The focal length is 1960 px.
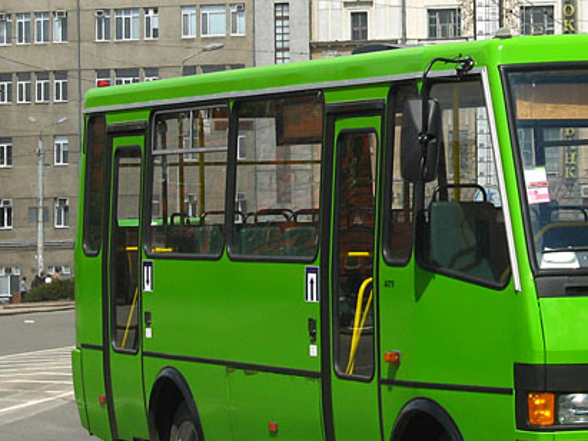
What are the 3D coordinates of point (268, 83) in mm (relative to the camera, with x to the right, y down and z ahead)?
(-159, -839, 12097)

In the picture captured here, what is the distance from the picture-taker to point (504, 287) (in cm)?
937

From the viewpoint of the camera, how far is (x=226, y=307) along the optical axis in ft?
40.8

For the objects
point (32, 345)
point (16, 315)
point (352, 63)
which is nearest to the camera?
point (352, 63)

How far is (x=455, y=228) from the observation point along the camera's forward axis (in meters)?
9.83

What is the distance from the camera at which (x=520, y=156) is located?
9548 millimetres

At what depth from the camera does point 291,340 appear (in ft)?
37.9

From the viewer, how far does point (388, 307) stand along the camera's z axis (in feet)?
34.4

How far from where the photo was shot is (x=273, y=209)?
39.0 feet

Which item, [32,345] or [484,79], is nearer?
[484,79]

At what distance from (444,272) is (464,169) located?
0.53 meters

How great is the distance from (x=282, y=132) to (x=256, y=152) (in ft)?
1.14

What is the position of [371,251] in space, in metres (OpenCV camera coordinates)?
(0.42, 0.17, 10.71)

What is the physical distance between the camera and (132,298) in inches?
551

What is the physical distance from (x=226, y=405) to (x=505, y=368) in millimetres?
3485

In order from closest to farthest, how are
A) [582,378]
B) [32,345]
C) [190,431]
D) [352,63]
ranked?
[582,378]
[352,63]
[190,431]
[32,345]

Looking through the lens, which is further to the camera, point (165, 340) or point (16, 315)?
point (16, 315)

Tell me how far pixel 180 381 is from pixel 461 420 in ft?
12.3

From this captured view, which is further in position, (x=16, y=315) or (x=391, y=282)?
(x=16, y=315)

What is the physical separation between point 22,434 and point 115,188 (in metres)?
6.14

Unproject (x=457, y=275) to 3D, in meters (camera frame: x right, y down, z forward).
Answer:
(0.81, 0.28, 9.80)

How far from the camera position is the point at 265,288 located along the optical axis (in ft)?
39.0

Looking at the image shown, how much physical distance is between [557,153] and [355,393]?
201 cm
